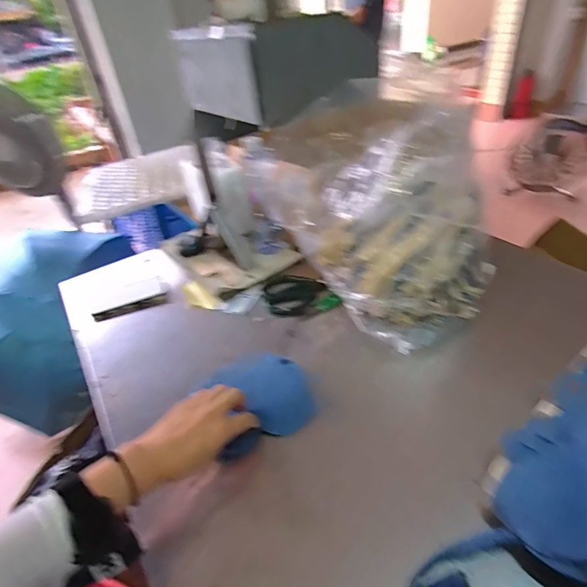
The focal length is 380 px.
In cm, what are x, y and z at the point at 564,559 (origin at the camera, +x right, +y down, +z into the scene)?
(23.0, 22.6, 32.7)

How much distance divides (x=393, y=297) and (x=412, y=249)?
82mm

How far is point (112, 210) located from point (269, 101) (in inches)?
21.76

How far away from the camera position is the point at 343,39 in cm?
127.5

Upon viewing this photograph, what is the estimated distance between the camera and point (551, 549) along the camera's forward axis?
1.102 feet

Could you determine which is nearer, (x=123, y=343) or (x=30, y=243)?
(x=123, y=343)

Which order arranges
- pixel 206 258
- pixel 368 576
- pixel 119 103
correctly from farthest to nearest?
pixel 119 103 > pixel 206 258 > pixel 368 576

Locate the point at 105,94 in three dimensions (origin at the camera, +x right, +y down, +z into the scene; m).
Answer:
(-1.046, -1.108, 2.142)

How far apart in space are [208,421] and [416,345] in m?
0.33

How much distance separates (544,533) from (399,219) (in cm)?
43.8

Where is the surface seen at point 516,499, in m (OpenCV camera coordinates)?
(0.219, 0.202, 0.378)

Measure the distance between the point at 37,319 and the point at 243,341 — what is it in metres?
1.18

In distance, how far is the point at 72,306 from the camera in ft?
2.52

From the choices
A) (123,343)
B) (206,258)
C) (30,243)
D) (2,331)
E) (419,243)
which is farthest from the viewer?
(30,243)

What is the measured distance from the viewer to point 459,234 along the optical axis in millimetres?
628

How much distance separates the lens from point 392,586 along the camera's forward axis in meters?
0.35

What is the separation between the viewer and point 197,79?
1.36 meters

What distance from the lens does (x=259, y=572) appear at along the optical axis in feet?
1.25

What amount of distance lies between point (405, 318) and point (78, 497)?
0.50 m

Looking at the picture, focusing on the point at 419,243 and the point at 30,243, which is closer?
the point at 419,243

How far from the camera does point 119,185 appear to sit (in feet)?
4.25

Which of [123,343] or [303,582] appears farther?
[123,343]

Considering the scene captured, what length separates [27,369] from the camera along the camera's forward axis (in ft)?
4.86
